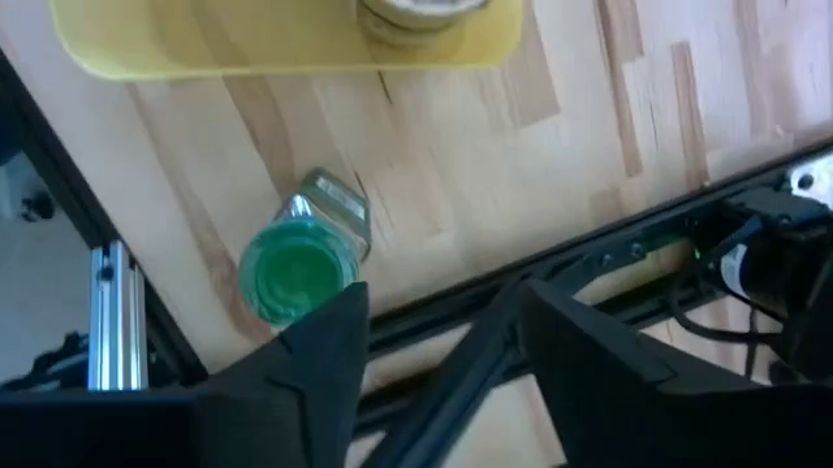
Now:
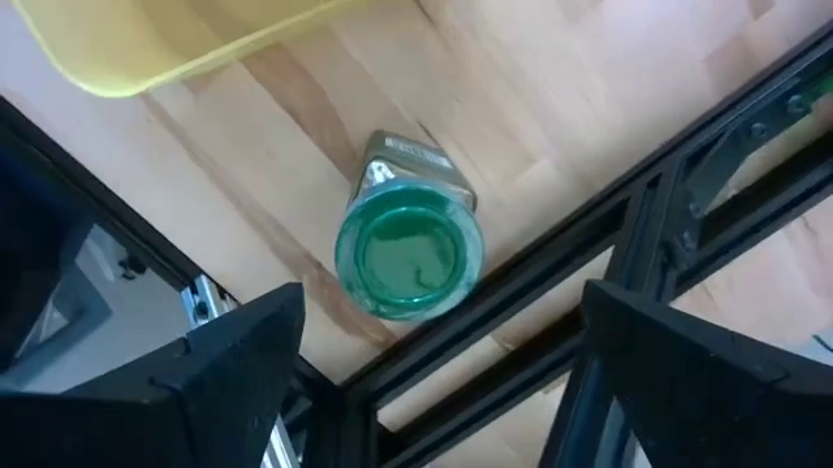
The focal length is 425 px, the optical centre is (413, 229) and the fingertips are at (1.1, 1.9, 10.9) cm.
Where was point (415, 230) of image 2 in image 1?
[310, 260]
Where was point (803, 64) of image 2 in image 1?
[651, 221]
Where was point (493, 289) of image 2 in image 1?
[376, 328]
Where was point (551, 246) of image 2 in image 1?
[436, 305]
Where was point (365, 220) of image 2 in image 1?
[274, 239]
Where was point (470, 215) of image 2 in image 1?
[355, 262]
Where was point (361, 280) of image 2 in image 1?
[256, 286]
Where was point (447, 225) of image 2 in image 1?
[334, 264]
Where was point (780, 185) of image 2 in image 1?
[620, 307]
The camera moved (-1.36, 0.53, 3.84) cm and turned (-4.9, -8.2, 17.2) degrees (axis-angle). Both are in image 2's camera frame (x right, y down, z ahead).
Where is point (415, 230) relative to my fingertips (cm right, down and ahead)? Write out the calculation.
In image 1: (310, 260)
Lens distortion: small
Corrected for the turn = (310, 260) rotated by (4.9, 8.2, -17.2) degrees = (380, 243)
Shift in x = 380 - 415 = -35 px
Pixels from centre = 380 - 413 = -33 px
Depth = (focal length * move right - pixels from centre * move ahead) / shift = (425 * (-1.36) - (-33) * 3.84) / (-35) = (-578 - (-126.72)) / (-35) = -451.28 / (-35) = 12.9 cm
Right of the camera = (x - centre x) * depth / focal length = (415 - 413) * 12.9 / 425 = 0.1 cm
Down from the camera = (y - centre y) * depth / focal length = (230 - 229) * 12.9 / 425 = 0.0 cm
Offset = (right, down, depth) - fingertips = (0.1, 0.0, 12.9) - (1.1, 1.9, 10.9) = (-1.0, -1.9, 2.0) cm
If I closed now, would that point be between the fingertips? no
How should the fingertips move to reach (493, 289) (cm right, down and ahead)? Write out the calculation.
In image 1: (376, 328)
Lens distortion: small
Corrected for the turn = (376, 328) rotated by (4.9, 8.2, -17.2) degrees = (461, 288)
Shift in x = 461 - 493 = -32 px
Pixels from centre = 461 - 413 = 48 px
Depth = (focal length * move right - pixels from centre * move ahead) / shift = (425 * (-1.36) - 48 * 3.84) / (-32) = (-578 - 184.32) / (-32) = -762.32 / (-32) = 23.8 cm
Right of the camera = (x - centre x) * depth / focal length = (493 - 413) * 23.8 / 425 = 4.5 cm
Down from the camera = (y - centre y) * depth / focal length = (289 - 229) * 23.8 / 425 = 3.4 cm
Offset = (right, down, depth) - fingertips = (4.5, 3.4, 23.8) - (1.1, 1.9, 10.9) = (3.4, 1.5, 12.9) cm
If I closed now, would that point be between the fingertips? no
